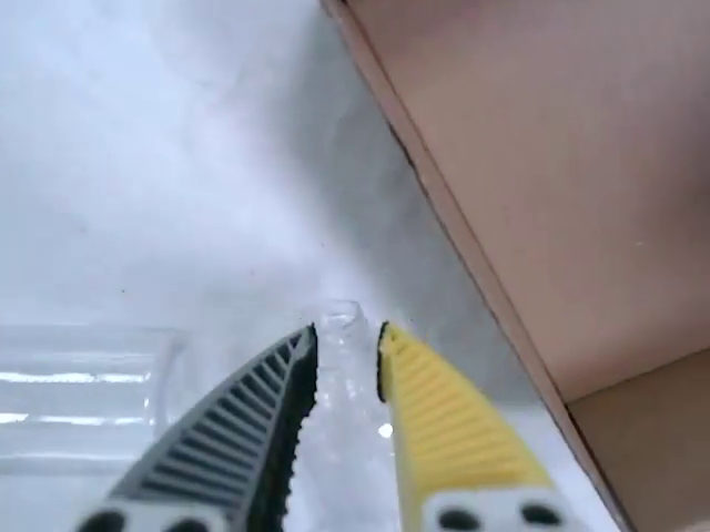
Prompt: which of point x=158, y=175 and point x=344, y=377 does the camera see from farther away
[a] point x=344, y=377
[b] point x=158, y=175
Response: a

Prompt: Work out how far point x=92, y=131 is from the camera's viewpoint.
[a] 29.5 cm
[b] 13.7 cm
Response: b

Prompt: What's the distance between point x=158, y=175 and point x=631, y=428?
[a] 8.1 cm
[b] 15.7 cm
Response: b

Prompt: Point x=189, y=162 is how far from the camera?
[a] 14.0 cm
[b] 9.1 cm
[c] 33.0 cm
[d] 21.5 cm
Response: a

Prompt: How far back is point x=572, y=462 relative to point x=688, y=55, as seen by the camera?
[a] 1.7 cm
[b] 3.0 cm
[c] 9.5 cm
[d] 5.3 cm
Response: d

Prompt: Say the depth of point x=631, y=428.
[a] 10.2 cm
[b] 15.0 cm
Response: b

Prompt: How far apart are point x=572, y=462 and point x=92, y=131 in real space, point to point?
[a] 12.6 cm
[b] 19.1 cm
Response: b

